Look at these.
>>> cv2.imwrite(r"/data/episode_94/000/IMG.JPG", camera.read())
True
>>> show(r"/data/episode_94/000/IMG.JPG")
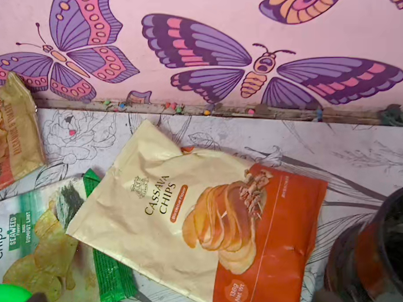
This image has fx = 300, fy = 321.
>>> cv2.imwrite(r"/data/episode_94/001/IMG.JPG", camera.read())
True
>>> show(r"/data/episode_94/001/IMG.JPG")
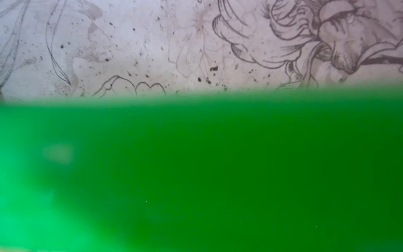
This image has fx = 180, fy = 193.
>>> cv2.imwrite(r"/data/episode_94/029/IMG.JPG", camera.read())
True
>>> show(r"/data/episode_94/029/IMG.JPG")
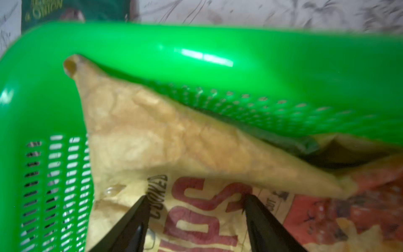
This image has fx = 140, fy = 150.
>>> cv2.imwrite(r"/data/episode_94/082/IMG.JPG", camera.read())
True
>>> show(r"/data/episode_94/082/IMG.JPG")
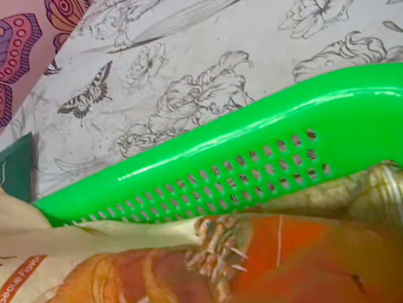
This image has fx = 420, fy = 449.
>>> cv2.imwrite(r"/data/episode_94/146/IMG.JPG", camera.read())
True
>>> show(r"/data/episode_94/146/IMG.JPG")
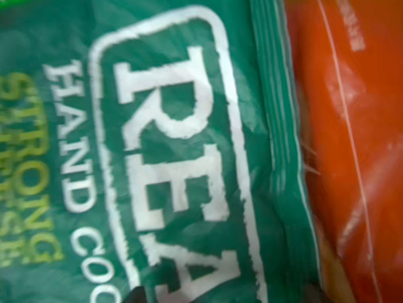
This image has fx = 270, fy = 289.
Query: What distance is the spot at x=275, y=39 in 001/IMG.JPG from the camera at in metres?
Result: 0.100 m
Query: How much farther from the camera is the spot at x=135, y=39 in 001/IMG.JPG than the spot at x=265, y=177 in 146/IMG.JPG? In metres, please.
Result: 0.021 m
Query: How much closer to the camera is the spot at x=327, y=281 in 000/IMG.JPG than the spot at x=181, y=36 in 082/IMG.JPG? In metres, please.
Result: 0.171 m
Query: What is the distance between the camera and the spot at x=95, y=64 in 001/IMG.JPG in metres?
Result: 0.126 m
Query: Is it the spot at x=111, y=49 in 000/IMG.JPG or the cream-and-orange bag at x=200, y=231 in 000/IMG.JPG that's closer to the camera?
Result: The cream-and-orange bag at x=200, y=231 in 000/IMG.JPG
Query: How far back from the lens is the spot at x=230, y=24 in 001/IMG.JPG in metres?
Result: 0.105 m
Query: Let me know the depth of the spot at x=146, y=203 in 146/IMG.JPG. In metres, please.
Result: 0.107 m
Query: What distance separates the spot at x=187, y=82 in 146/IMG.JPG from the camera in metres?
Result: 0.102 m
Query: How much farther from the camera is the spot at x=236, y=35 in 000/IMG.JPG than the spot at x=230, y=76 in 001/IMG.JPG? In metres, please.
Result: 0.306 m
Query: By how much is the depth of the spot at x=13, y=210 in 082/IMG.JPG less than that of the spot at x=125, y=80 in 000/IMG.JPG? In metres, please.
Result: 0.233 m
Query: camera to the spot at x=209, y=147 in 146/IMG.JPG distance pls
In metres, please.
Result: 0.101 m
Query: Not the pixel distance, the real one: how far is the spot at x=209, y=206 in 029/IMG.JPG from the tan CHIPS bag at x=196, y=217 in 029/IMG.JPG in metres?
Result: 0.010 m
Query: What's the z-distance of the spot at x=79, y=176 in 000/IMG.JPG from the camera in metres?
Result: 0.458 m
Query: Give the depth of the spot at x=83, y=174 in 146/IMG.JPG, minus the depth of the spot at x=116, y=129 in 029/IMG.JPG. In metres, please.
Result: 0.041 m
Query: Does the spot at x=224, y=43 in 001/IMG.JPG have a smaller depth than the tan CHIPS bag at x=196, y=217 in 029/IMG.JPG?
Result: No
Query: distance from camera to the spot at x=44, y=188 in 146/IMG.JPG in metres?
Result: 0.121 m
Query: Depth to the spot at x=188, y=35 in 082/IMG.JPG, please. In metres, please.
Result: 0.465 m
